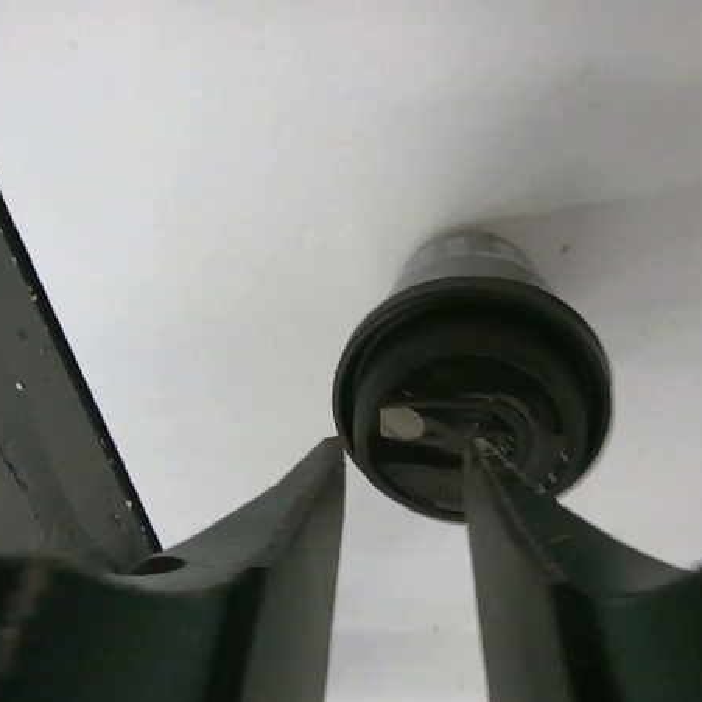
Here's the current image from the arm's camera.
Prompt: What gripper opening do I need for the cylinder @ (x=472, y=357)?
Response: Close to 84 millimetres.

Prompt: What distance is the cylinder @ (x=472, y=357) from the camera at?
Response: 173 millimetres, roughly.

